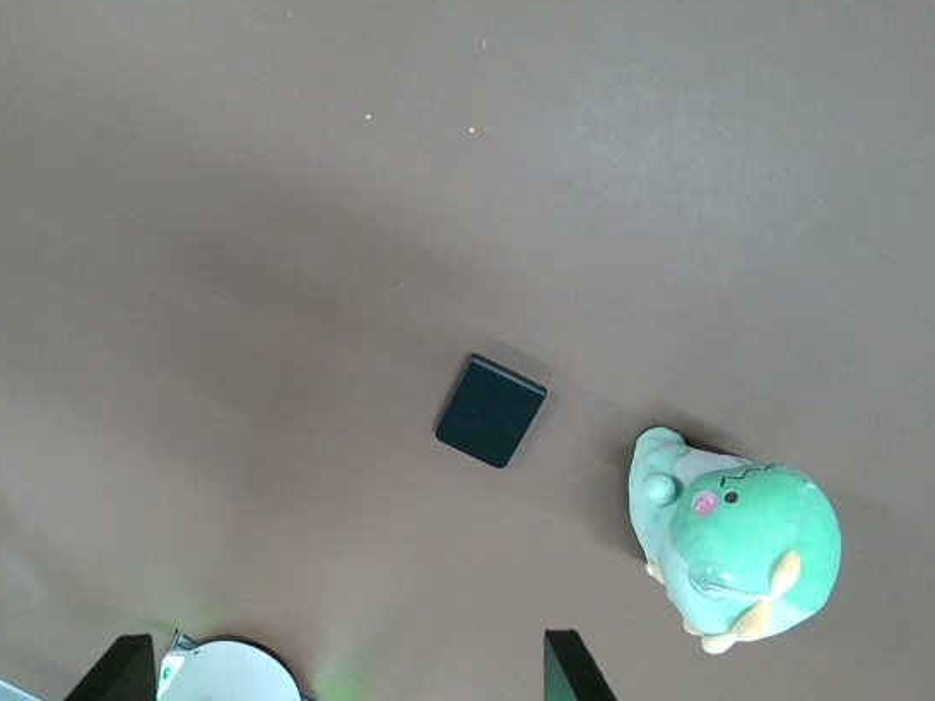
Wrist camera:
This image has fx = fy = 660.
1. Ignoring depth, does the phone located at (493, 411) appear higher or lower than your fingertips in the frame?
higher
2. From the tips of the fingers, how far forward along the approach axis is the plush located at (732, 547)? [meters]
approx. 0.24 meters
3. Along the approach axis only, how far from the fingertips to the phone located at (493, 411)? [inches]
approx. 16 inches
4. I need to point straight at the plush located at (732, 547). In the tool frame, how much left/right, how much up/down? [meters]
right by 0.23 meters and down by 0.06 meters
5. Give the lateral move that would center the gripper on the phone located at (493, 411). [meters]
right by 0.10 meters
